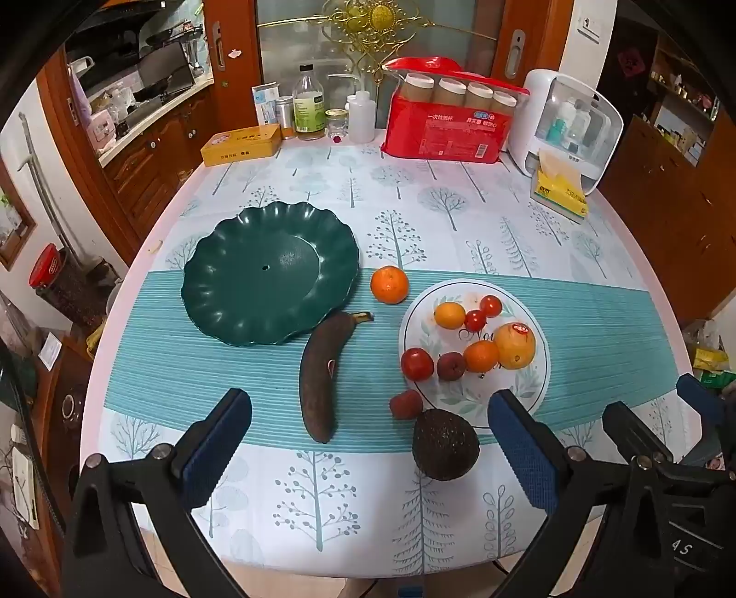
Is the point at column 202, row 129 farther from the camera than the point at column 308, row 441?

yes

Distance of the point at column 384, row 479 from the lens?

Roughly 9.4 inches from the viewpoint.

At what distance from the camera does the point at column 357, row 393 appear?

Somewhere near 11.2 inches.

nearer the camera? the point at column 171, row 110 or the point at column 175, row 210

The nearer one is the point at column 175, row 210.

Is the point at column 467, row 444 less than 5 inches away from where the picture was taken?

no

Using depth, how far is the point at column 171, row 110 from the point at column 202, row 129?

Best guess: 15.6 inches.

